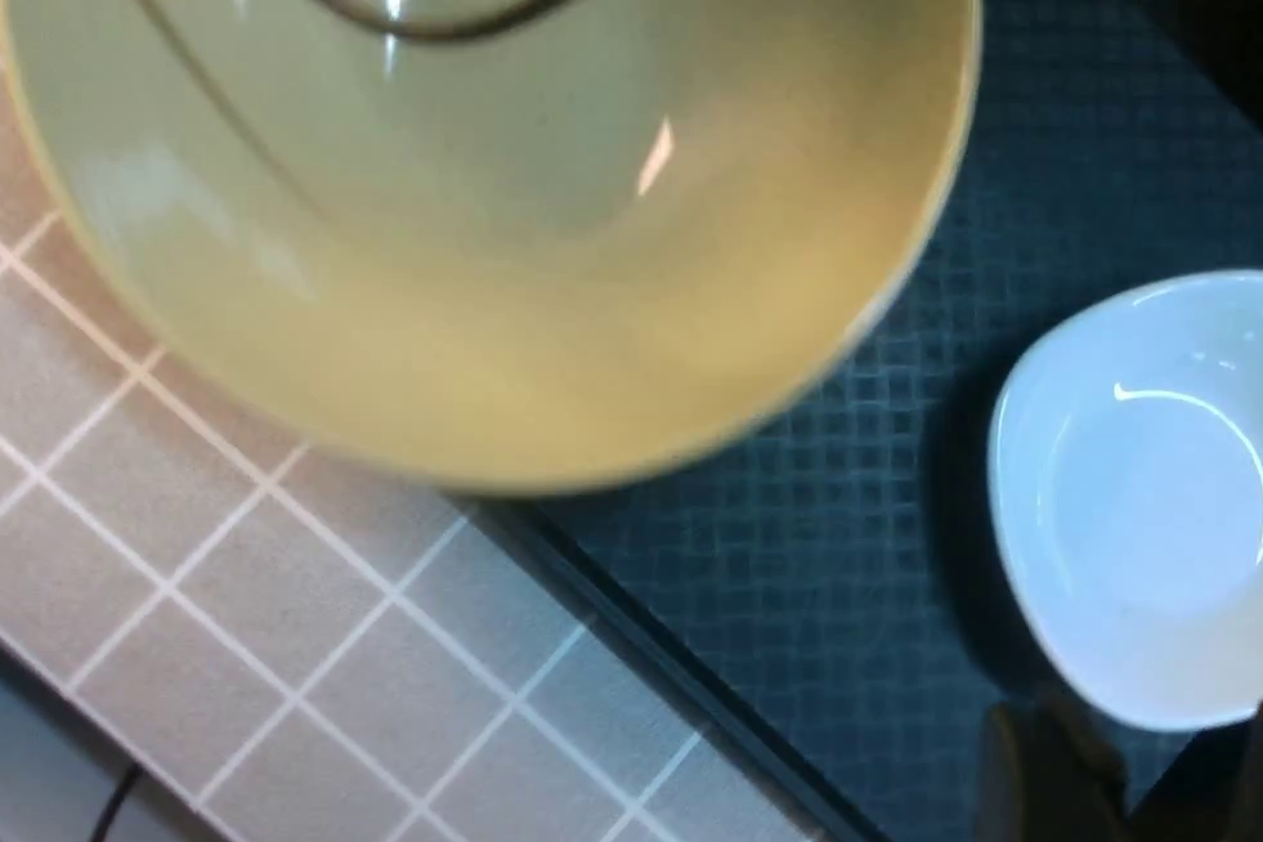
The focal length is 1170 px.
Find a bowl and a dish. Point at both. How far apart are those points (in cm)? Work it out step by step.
Bowl: at (493, 231), depth ≈ 34.0 cm
Dish: at (1204, 504), depth ≈ 37.3 cm
Gap across the image ≈ 23.4 cm
Depth gap = 37.3 - 34.0 = 3.3 cm
Total distance = √(gap across the image² + depth gap²) = √(23.4² + 3.3²) = 23.6 cm
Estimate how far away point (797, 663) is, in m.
0.36
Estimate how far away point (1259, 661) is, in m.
0.35
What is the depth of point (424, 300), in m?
0.32
